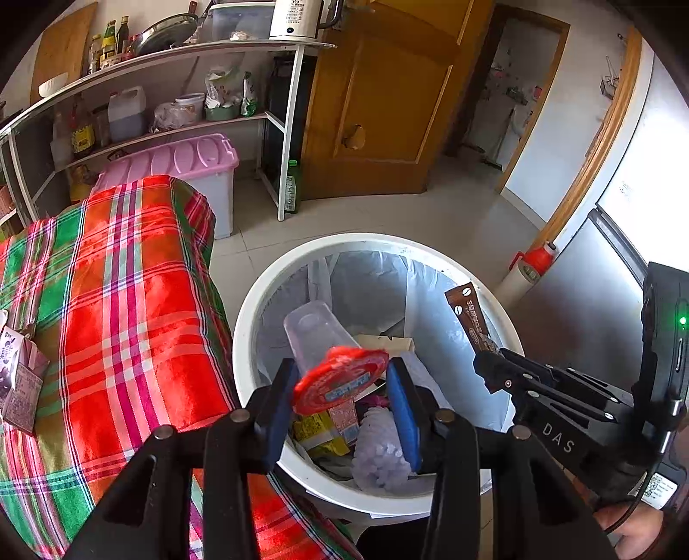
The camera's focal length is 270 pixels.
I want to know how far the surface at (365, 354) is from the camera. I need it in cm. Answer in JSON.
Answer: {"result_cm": 9.7}
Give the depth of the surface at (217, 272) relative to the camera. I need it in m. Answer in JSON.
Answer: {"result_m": 0.829}
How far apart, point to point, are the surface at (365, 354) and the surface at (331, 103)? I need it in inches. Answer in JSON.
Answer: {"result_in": 42.7}
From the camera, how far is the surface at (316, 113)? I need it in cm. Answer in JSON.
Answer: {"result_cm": 86.2}
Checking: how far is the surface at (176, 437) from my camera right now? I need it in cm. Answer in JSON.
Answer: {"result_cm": 6.5}
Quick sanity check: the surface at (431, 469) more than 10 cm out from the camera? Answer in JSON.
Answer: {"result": false}
